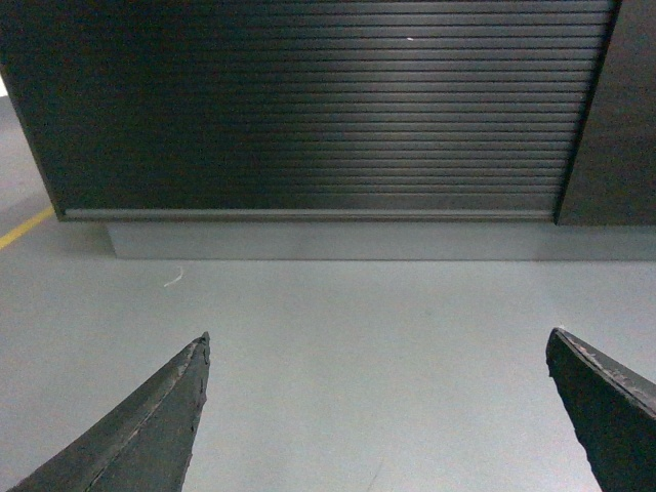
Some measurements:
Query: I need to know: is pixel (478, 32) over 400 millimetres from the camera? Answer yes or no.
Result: Yes.
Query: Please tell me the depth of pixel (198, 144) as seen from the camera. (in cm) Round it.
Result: 98 centimetres.
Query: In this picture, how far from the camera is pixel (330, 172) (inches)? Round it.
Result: 40 inches.
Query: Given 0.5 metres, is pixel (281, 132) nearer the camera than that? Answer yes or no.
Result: No.
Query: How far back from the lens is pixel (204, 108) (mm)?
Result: 939 millimetres.
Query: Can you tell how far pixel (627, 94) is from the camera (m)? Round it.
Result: 0.88 metres.
